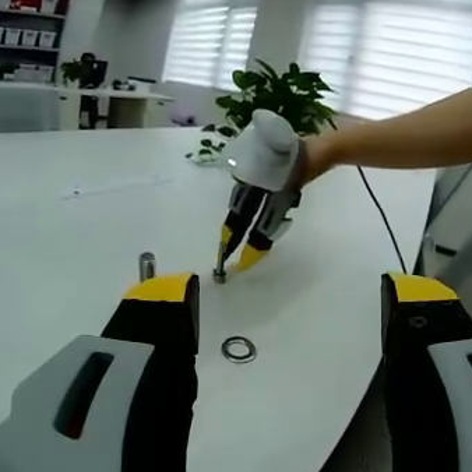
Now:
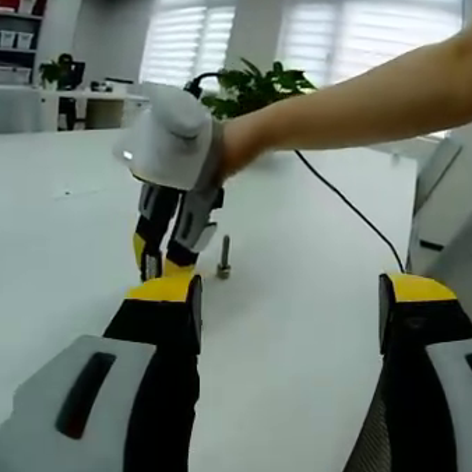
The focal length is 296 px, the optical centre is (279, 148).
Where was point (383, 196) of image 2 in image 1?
[398, 201]
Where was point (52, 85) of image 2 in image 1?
[74, 84]
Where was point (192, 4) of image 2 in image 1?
[214, 5]
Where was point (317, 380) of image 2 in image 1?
[296, 392]
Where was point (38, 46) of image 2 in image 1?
[60, 45]
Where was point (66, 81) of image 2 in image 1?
[88, 80]
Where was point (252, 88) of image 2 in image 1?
[268, 90]
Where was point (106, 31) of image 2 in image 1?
[129, 31]
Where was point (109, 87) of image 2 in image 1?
[132, 86]
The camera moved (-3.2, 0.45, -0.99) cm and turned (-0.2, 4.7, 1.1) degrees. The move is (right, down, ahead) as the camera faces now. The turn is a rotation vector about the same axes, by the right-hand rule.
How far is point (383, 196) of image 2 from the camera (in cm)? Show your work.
Same point in image 1: (398, 201)
Lens distortion: too large to triangulate
Depth by eye ≈ 90.7 cm
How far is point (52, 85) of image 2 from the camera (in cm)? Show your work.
Same point in image 1: (74, 84)
Lens distortion: too large to triangulate
Depth by eye ≈ 216.4 cm
